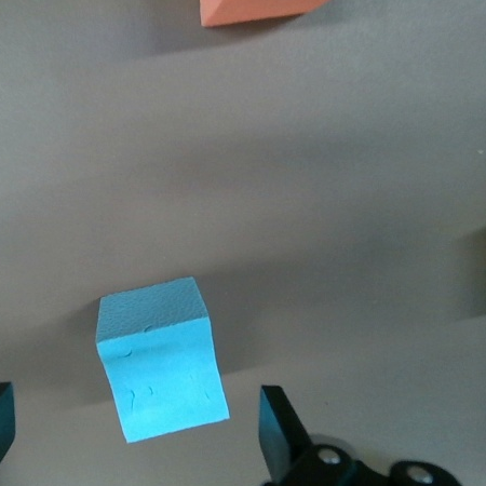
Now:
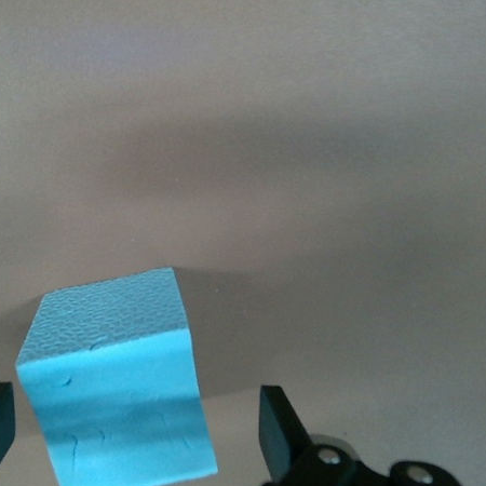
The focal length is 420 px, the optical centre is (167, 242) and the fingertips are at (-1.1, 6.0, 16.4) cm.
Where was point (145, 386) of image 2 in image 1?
[180, 357]
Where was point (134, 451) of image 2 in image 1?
[172, 403]
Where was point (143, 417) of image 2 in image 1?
[178, 378]
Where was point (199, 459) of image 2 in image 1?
[216, 408]
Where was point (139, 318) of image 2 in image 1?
[175, 311]
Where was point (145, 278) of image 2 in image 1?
[174, 284]
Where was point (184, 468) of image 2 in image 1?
[206, 415]
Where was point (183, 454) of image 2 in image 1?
[205, 404]
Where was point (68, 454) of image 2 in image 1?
[128, 404]
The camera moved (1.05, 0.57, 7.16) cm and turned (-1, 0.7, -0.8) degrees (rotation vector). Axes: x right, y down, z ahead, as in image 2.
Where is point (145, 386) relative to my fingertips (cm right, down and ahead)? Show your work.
Match in image 1: (180, 357)
Lens distortion: small
Without the rotation = (180, 357) rotated by (1, -0.7, 0.8) degrees = (173, 349)
Parallax in y = 349 - 386 = -37 px
Pixels from centre = 349 - 242 = 107 px
Depth = (focal length · move down - pixels from centre · move ahead) / parallax = (420 · 0.57 - 107 · 7.16) / (-37) = (239.4 - 766.12) / (-37) = -526.72 / (-37) = 14.2 cm
Right of the camera = (x - centre x) · depth / focal length = (145 - 167) · 14.2 / 420 = -0.7 cm
Down from the camera = (y - centre y) · depth / focal length = (386 - 242) · 14.2 / 420 = 4.9 cm
Offset = (right, down, depth) - fingertips = (-0.7, 4.9, 14.2) - (-1.1, 6.0, 16.4) = (0.4, -1.1, -2.2) cm
Between the fingers? maybe
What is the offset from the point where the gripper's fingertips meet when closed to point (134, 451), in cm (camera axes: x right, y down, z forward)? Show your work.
Match in image 1: (172, 403)
Lens distortion: small
Without the rotation = (172, 403) rotated by (1, -0.7, 0.8) degrees = (165, 395)
Parallax in y = 395 - 451 = -56 px
Pixels from centre = 395 - 242 = 153 px
Depth = (focal length · move down - pixels from centre · move ahead) / parallax = (420 · 0.57 - 153 · 7.16) / (-56) = (239.4 - 1095.48) / (-56) = -856.08 / (-56) = 15.3 cm
Right of the camera = (x - centre x) · depth / focal length = (134 - 167) · 15.3 / 420 = -1.2 cm
Down from the camera = (y - centre y) · depth / focal length = (451 - 242) · 15.3 / 420 = 7.6 cm
Offset = (right, down, depth) - fingertips = (-1.2, 7.6, 15.3) - (-1.1, 6.0, 16.4) = (-0.1, 1.6, -1.1) cm
Between the fingers? maybe
